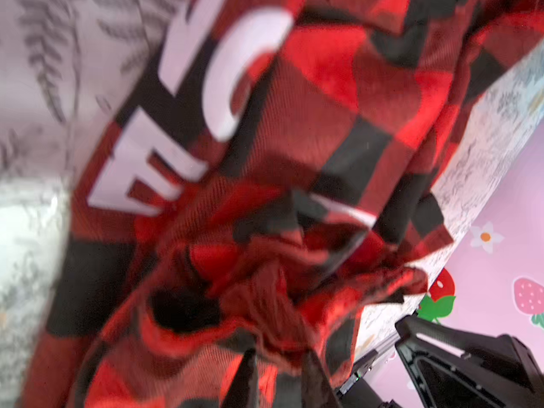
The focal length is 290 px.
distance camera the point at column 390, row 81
11.2 centimeters
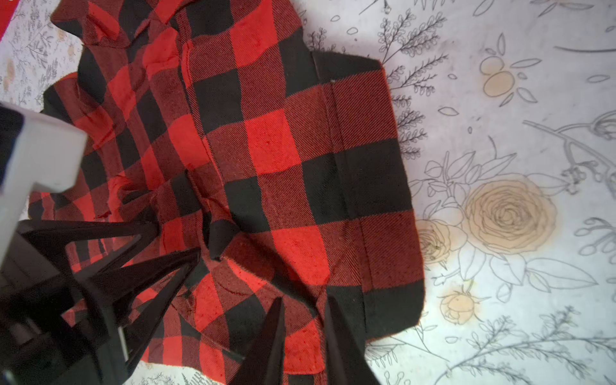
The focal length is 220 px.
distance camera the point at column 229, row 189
17.0 centimeters
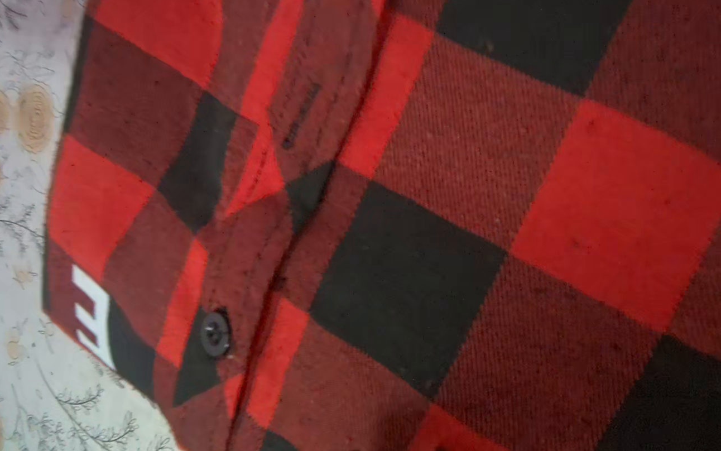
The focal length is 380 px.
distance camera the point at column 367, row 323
10.0 centimeters
